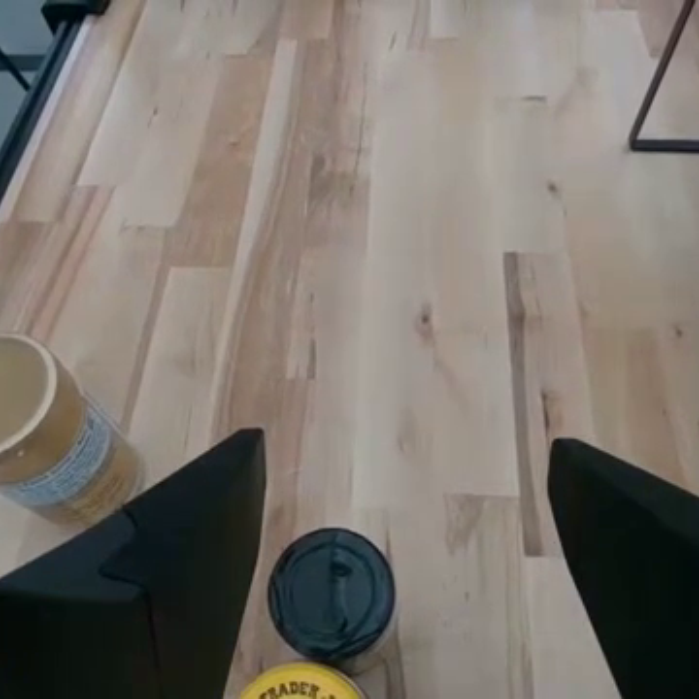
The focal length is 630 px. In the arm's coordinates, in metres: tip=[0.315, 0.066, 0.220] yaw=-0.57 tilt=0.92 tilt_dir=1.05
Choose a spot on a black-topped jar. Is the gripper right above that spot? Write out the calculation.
Black-topped jar: pixel (331, 585)
Going straight down, the gripper lands at: (408, 642)
Offset right in the picture ≈ -0.028 m
Offset up in the picture ≈ 0.005 m
Picture right, in the arm's axes = (cos(yaw), sin(yaw)) = (cos(-0.57), sin(-0.57)) = (0.842, -0.540)
Picture up, in the arm's axes = (-sin(yaw), cos(yaw)) = (0.540, 0.842)
Move = offset right × picture right + offset up × picture up = -0.028 × (0.842, -0.540) + 0.005 × (0.540, 0.842) = (-0.021, 0.019) m
Goal = tip + move = (0.315, 0.066) + (-0.021, 0.019) = (0.294, 0.085) m
Length of the move = √((-0.021)² + 0.019²) = 0.028 m
Lined up (within 0.02 m)? 0.028 ≥ 0.02, so no
